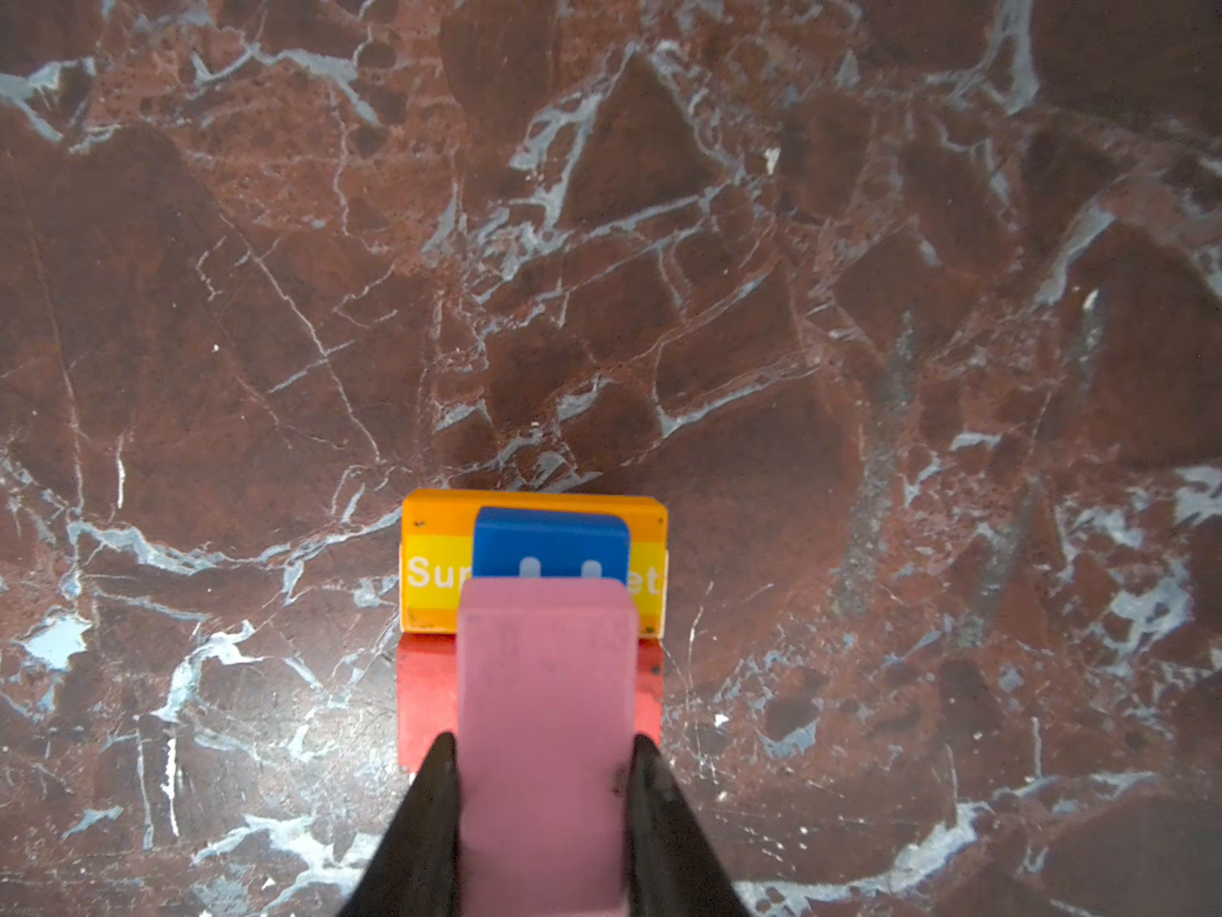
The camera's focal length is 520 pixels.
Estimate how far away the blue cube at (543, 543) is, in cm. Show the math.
Real size ≈ 3.0 cm
Opposite edges: (473, 541), (630, 547)
Size in pixels = √((630 − 473)² + (547 − 541)²) = 157 px
Depth = focal length × real size / size in pixels = 520 × 3.0 / 157 = 9.9 cm
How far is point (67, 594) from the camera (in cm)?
15.9
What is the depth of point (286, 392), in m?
0.152
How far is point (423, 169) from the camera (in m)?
0.145
